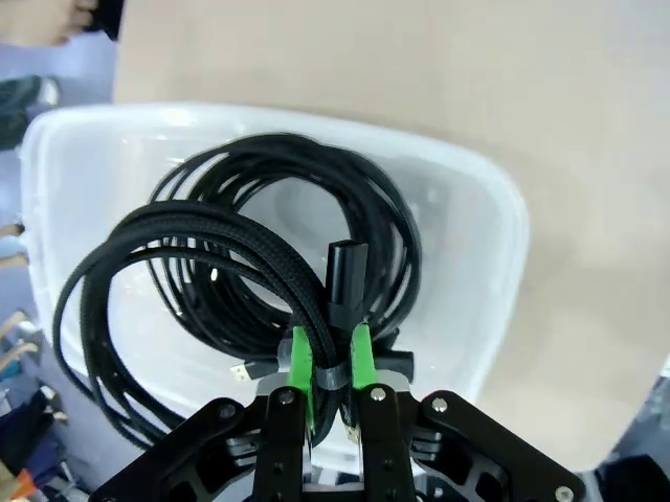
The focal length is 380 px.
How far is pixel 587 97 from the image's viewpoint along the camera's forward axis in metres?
0.23

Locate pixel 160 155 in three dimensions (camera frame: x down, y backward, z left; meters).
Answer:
(-0.090, -0.301, 0.152)

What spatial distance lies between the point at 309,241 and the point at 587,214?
230mm

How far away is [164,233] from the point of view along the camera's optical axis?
0.418ft

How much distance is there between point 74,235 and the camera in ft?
0.90

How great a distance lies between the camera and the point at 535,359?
304mm

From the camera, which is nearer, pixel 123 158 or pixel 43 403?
pixel 123 158

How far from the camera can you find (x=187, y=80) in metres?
0.28

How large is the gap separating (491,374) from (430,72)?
265 mm

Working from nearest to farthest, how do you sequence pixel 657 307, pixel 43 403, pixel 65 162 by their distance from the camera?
pixel 65 162
pixel 657 307
pixel 43 403

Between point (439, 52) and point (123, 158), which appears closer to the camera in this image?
point (439, 52)

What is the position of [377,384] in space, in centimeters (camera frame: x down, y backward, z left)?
(3.9, -11.0, -1.3)

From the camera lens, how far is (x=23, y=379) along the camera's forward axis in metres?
2.23

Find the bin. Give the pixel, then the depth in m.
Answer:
[461,208], 0.277 m

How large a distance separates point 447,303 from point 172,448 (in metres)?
0.26

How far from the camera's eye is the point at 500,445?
0.08 meters

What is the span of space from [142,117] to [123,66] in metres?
0.17

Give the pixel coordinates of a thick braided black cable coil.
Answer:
[200,261]

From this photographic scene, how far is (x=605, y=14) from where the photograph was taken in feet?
0.65
